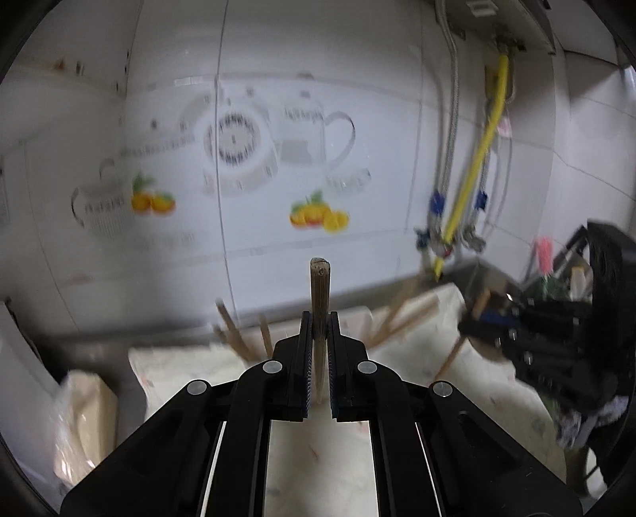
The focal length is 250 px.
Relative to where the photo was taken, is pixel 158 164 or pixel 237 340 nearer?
pixel 237 340

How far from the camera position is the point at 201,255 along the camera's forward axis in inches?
12.77

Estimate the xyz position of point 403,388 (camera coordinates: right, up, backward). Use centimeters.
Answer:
(2.5, -4.0, -6.4)

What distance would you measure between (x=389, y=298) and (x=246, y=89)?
1.493ft

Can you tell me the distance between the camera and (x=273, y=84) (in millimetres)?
255

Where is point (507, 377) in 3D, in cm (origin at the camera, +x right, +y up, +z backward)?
(40.9, -26.3, -36.8)

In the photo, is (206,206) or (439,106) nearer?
(206,206)

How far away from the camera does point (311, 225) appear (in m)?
0.37

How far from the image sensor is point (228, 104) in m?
0.25

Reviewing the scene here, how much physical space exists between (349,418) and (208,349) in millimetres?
353

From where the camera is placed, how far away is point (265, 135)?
0.29 m

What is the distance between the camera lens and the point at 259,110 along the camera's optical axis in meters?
0.27

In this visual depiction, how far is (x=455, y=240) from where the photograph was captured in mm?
533

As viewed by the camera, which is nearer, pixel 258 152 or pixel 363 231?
pixel 258 152

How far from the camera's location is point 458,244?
0.56 m

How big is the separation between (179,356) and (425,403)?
38.3 cm

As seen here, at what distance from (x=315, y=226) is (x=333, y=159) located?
0.348 ft

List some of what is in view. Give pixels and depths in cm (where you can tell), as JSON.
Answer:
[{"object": "tiled wall", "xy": [238, 239], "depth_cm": 33.8}, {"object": "wooden chopstick", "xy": [318, 294]}, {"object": "thin stick", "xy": [453, 354]}]
